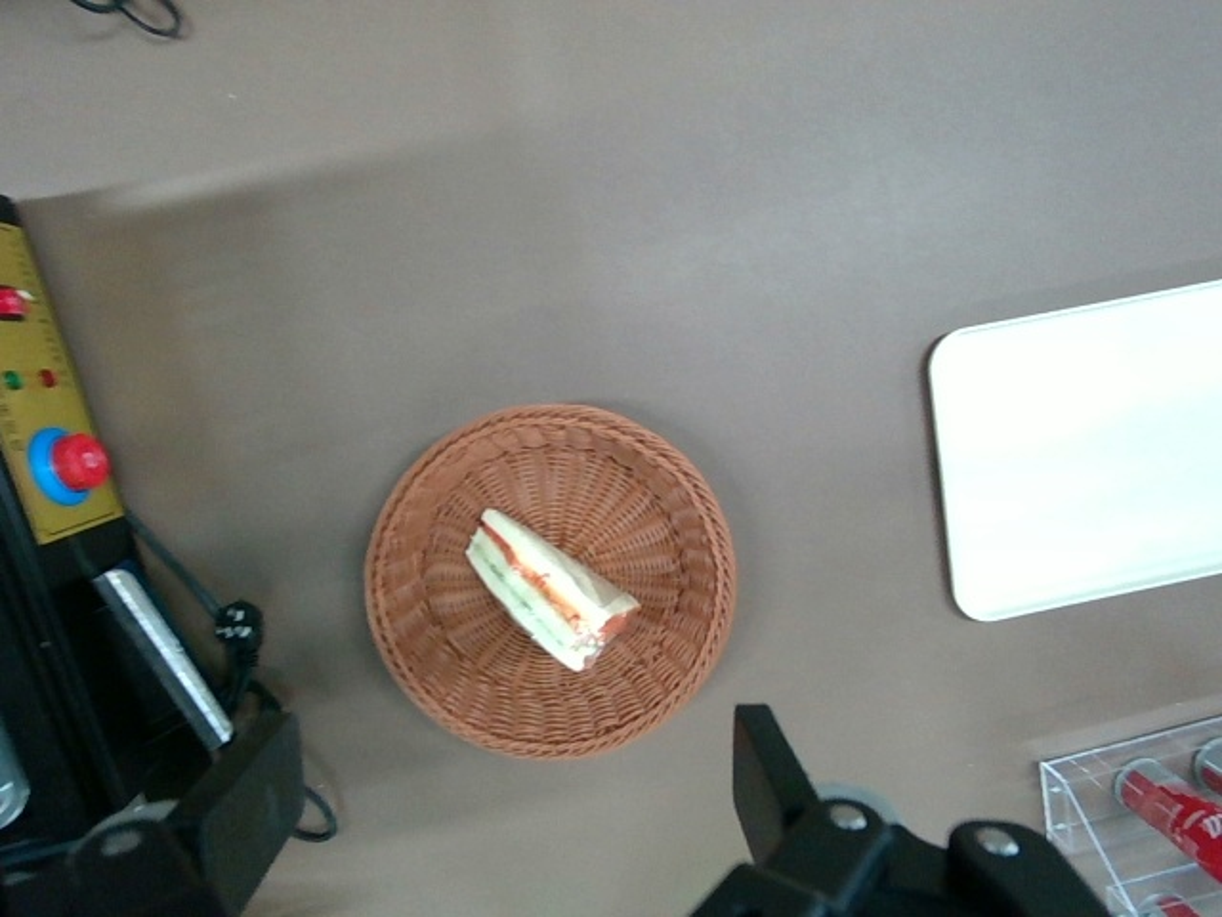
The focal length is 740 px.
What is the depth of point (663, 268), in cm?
61.1
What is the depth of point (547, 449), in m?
0.61
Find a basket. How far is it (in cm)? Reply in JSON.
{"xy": [583, 476], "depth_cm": 61.6}
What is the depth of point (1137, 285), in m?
0.64
